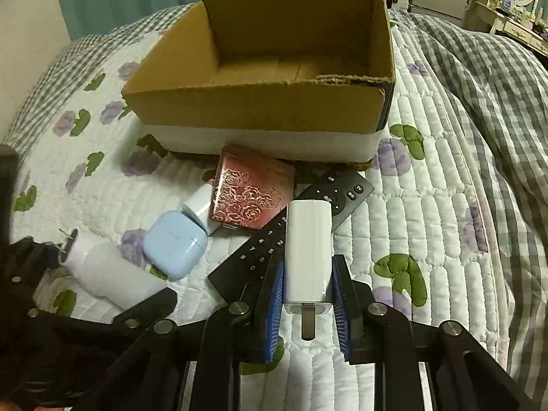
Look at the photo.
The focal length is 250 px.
Zoomed in at the top of this image and scrolling down, which of the black remote or the white adapter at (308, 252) comes into view first? -> The black remote.
Would the white adapter have a smaller row number than the black remote in an image array where row 0 is the top? -> No.
